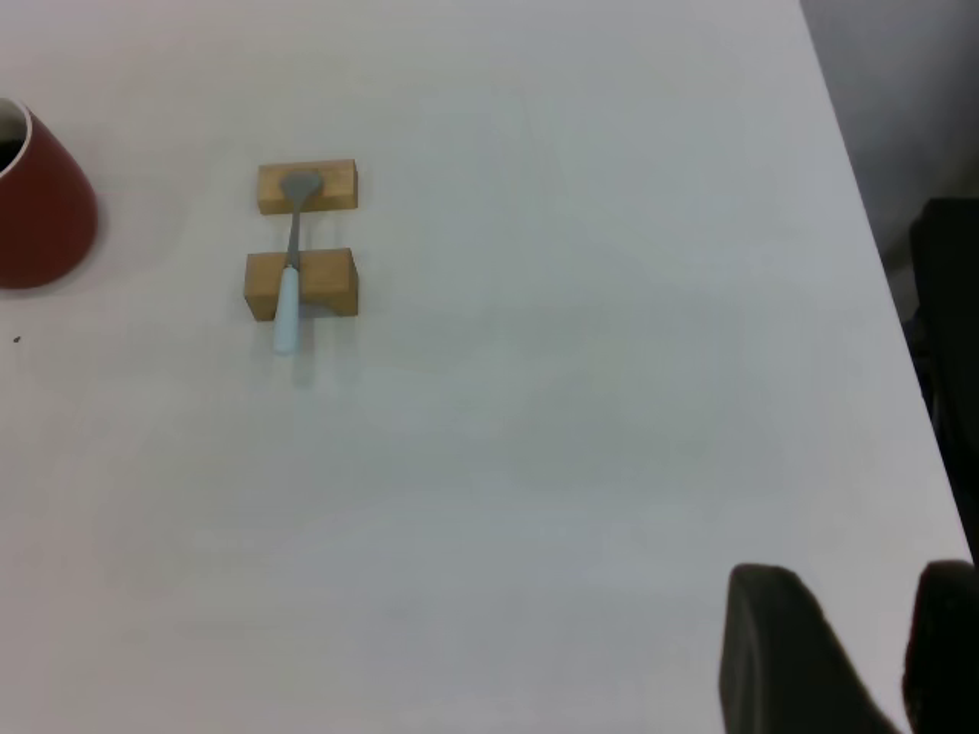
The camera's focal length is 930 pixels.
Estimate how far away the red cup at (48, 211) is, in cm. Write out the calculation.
Real span ≈ 9.5 cm
Edges: (48, 130), (48, 282)
Span in the image = 282 − 130 = 152 px
Distance = focal length × real span / span in the image = 930 × 9.5 / 152 = 58.1 cm
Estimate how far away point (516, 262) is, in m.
0.606
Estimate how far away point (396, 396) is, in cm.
56.0
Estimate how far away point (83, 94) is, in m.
0.680
